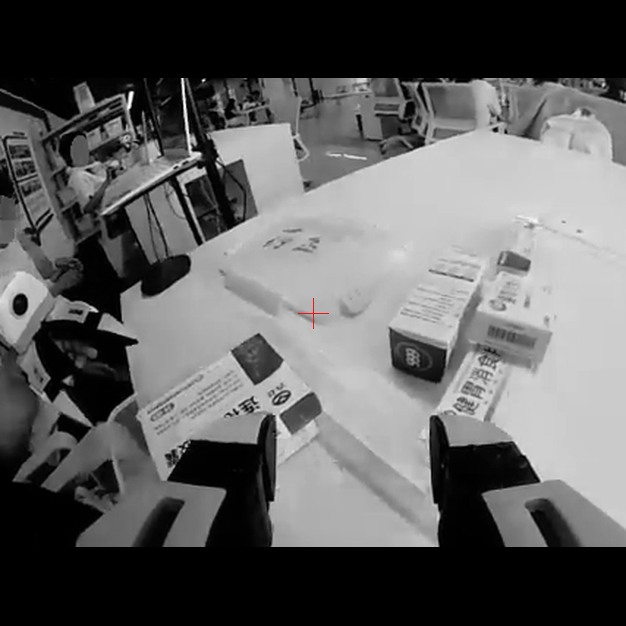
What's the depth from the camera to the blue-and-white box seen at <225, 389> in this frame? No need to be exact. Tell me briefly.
Somewhere near 213 mm.
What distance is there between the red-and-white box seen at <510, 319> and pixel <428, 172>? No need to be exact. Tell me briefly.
Roughly 510 mm.
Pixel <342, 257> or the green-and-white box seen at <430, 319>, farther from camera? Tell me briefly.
Pixel <342, 257> is more distant.
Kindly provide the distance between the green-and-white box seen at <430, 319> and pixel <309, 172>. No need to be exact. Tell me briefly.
Just about 3290 mm.
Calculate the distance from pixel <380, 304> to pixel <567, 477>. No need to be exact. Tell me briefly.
Around 251 mm.
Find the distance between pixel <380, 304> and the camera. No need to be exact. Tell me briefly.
Approximately 327 mm.
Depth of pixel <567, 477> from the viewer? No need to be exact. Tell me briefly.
Looks like 143 mm.
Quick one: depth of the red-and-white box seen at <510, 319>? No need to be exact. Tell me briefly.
Close to 191 mm.
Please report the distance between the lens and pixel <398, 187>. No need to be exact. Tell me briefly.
549 mm, roughly.
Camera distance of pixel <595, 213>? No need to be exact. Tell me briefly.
Its depth is about 349 mm.
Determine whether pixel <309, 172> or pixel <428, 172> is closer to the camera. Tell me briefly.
Pixel <428, 172> is closer.
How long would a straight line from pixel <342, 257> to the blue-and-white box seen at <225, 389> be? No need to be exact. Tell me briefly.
approx 234 mm
